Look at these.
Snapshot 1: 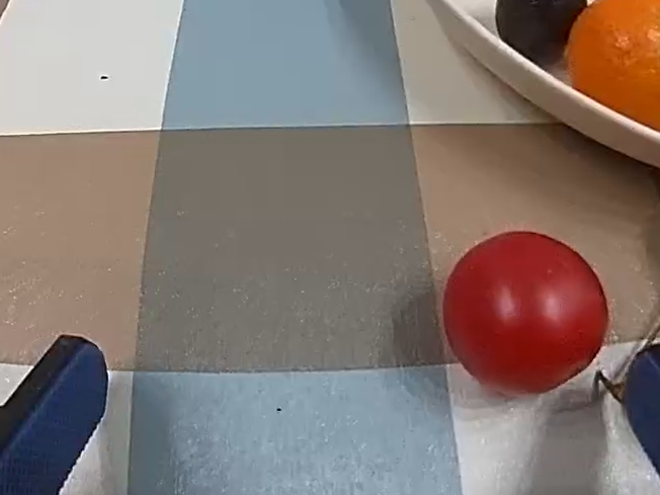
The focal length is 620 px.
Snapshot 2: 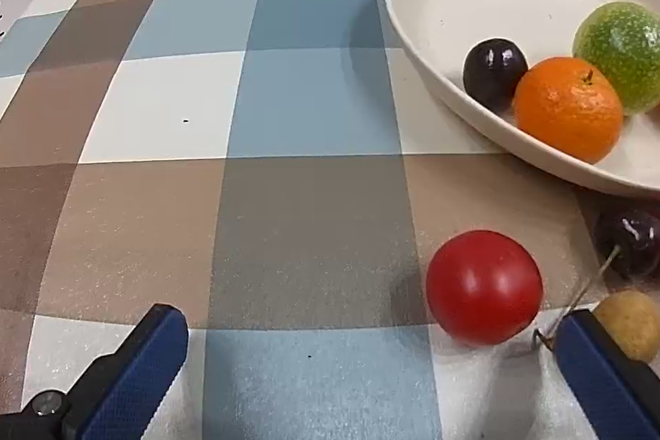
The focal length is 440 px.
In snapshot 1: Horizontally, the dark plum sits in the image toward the right.
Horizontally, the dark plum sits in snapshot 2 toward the right.
